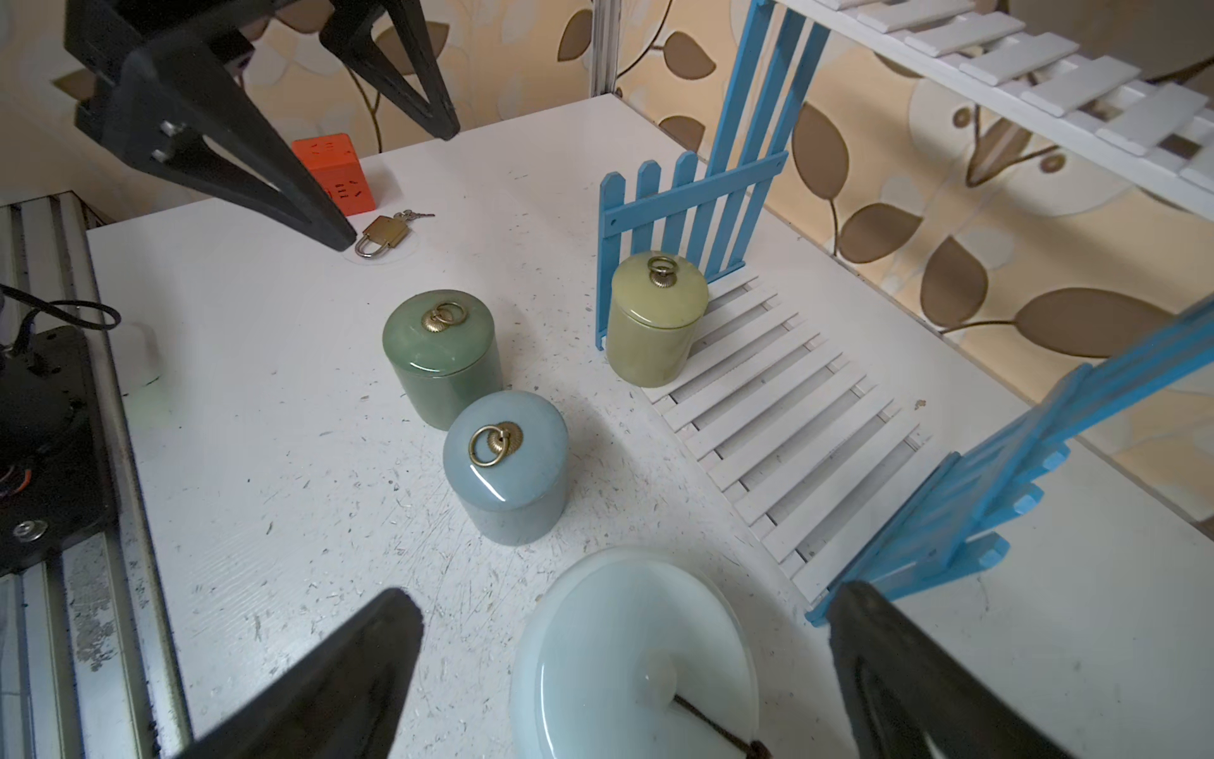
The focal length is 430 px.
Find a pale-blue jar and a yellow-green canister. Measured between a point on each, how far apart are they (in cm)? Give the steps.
Pale-blue jar: pixel (508, 436), depth ≈ 26.7 cm
Yellow-green canister: pixel (659, 288), depth ≈ 33.1 cm
Offset in the image plane ≈ 14.1 cm
Depth offset = 33.1 - 26.7 = 6.4 cm
Straight-line distance = sqrt(offset in the image plane^2 + depth offset^2) = sqrt(14.1^2 + 6.4^2) = 15.5 cm
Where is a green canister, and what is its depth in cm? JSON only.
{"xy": [440, 343], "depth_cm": 30.9}
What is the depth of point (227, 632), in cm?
27.6
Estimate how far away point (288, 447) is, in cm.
34.8
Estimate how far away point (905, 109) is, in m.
0.46
